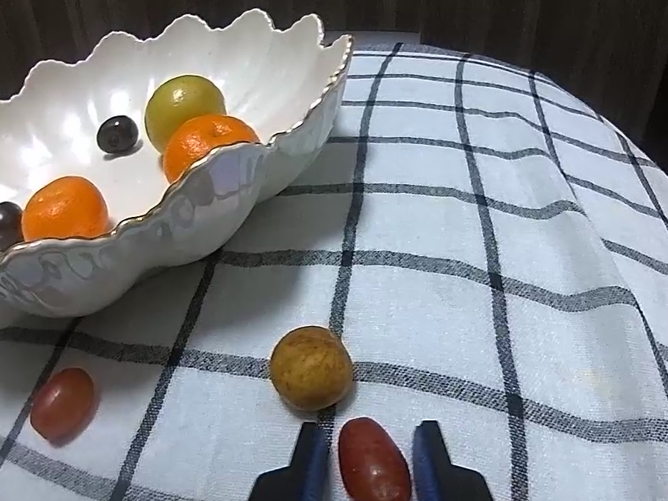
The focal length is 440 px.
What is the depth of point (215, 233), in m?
0.144
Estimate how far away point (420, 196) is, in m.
0.207
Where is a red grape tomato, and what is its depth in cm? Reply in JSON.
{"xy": [373, 469], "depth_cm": 11.1}
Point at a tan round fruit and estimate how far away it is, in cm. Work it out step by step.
Pixel: (309, 369)
Edge pixels: (291, 330), (329, 407)
Size in the image = sqrt((329 - 291)^2 + (407 - 330)^2) = 86 px
True size: about 2.6 cm
Depth = focal length * true size / size in the image = 440 * 2.6 / 86 = 13.3 cm
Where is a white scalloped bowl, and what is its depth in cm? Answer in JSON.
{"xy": [90, 282], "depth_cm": 11.8}
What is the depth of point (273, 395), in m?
0.142
